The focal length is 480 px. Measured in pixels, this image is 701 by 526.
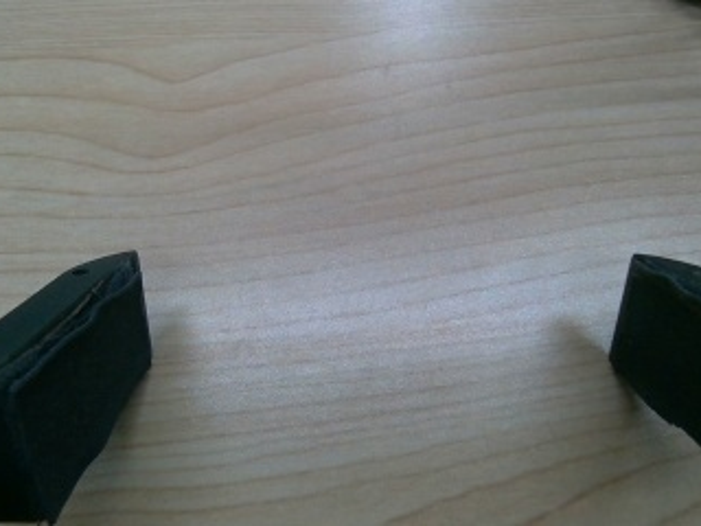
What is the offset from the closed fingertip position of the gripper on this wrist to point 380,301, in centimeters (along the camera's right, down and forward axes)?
(0.2, 0.1, -0.5)

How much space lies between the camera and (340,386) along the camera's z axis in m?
0.101

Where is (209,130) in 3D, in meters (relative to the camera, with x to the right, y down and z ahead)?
(-0.039, -0.036, 0.128)

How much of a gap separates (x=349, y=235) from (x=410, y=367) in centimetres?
3.4

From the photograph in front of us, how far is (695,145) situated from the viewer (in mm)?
130

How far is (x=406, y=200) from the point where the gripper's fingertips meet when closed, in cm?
2.6

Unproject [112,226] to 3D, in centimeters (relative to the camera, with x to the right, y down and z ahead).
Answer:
(-5.9, -0.9, 11.5)

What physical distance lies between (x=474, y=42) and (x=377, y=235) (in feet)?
0.241

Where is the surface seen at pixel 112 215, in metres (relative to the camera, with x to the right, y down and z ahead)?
(-0.060, -0.012, 0.116)

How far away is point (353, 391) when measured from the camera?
0.331ft

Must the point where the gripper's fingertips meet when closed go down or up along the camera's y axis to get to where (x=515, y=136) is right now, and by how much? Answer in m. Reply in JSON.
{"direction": "up", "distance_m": 0.042}

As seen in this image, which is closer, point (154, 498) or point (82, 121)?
point (154, 498)

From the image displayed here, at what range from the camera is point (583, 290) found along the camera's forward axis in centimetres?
11.1

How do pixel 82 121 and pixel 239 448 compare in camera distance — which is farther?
pixel 82 121

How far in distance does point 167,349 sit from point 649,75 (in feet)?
0.500

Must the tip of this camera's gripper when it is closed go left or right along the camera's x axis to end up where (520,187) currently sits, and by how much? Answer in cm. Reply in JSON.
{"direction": "right", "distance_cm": 3.8}

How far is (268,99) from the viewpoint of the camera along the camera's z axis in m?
0.134

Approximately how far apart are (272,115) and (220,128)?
0.049 ft

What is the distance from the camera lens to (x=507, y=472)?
9.6 centimetres

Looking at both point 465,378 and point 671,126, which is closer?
point 465,378

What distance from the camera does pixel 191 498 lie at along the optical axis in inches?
3.63

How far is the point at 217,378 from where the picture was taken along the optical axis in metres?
0.101

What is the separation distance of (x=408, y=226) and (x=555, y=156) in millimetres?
46

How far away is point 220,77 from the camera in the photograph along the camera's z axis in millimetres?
137
